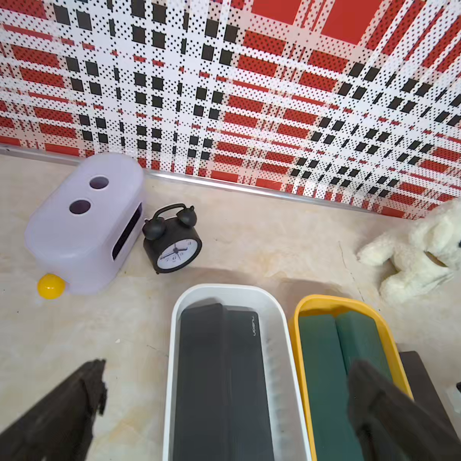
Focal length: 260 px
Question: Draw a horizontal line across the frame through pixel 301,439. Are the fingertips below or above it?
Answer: above

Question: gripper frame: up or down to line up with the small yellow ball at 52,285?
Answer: down

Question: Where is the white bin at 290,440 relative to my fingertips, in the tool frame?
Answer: 8.2 centimetres right; 27.7 centimetres down; 11.2 centimetres forward

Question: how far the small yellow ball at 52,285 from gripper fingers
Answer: approximately 31.5 centimetres

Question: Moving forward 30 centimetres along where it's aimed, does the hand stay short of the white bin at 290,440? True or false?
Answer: false

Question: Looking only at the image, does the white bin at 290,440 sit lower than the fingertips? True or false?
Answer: true

